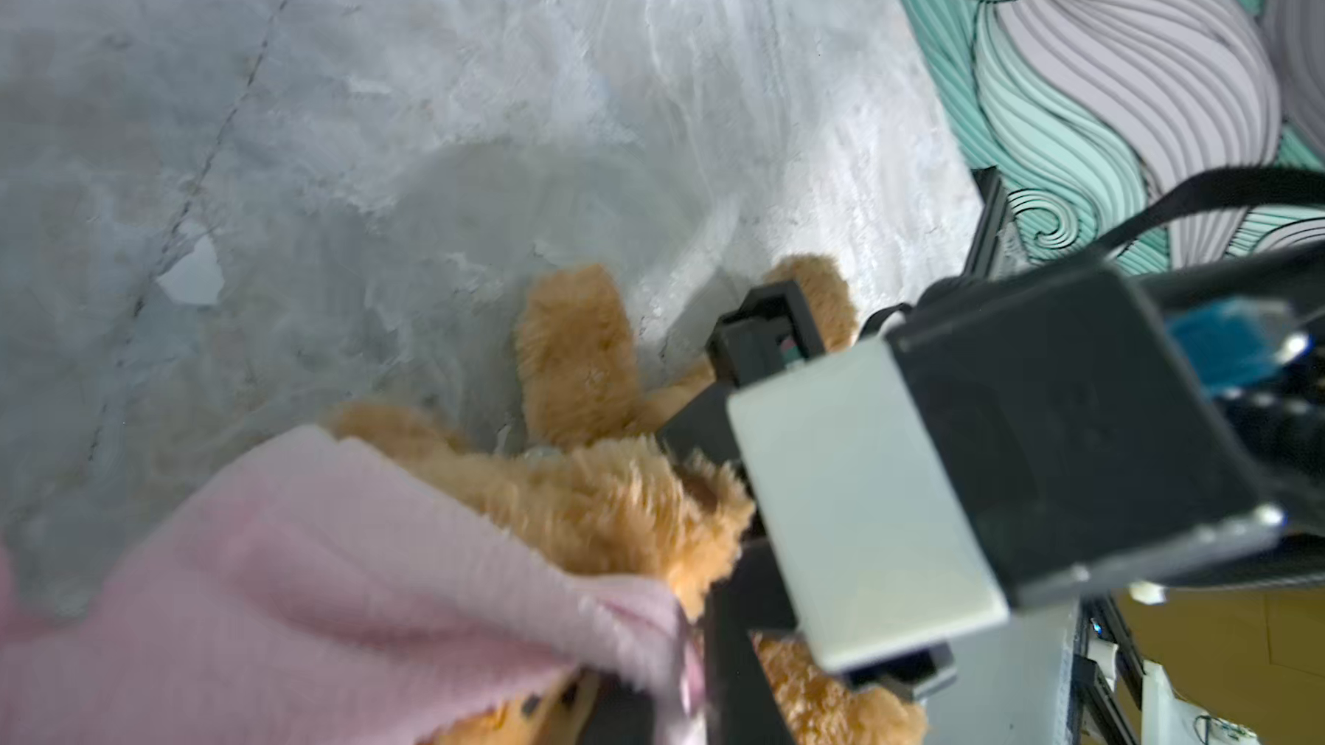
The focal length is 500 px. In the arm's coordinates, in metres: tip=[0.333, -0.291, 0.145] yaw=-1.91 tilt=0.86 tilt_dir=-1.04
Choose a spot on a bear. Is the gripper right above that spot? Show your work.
Bear: pixel (596, 499)
Spot straight below the gripper: (471, 495)
Gap right in the picture ≈ -0.010 m (measured in the arm's xy plane; from this camera angle, the point appears right of the landing spot)
Gap up in the picture ≈ 0.018 m
Picture right, in the arm's axes = (cos(yaw), sin(yaw)) = (cos(-1.91), sin(-1.91)) = (-0.333, -0.943)
Picture up, in the arm's axes = (-sin(yaw), cos(yaw)) = (0.943, -0.333)
Move = gap right * picture right + gap up * picture up = -0.010 * (-0.333, -0.943) + 0.018 * (0.943, -0.333) = (0.020, 0.003) m
New position = tip + move = (0.333, -0.291) + (0.020, 0.003) = (0.353, -0.288) m
Distance to move = sqrt(0.020^2 + 0.003^2) = 0.02022 m
Lined up (within 0.02 m)? 0.02022 >= 0.02, so no
